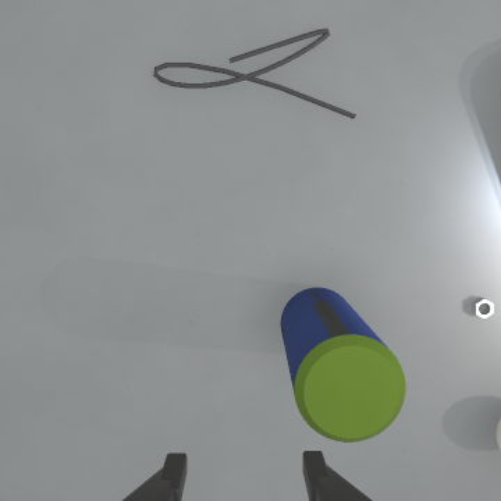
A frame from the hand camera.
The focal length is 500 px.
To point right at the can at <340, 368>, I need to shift 0.04 meters to the right and 0.00 meters up.
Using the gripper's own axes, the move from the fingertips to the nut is 0.18 meters to the right, 0.00 meters up and 0.20 meters forward.
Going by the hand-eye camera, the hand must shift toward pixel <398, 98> up.
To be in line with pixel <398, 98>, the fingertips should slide 0.11 meters to the right.
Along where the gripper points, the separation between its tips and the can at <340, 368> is 0.08 meters.
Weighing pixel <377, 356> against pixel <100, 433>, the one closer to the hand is pixel <377, 356>.
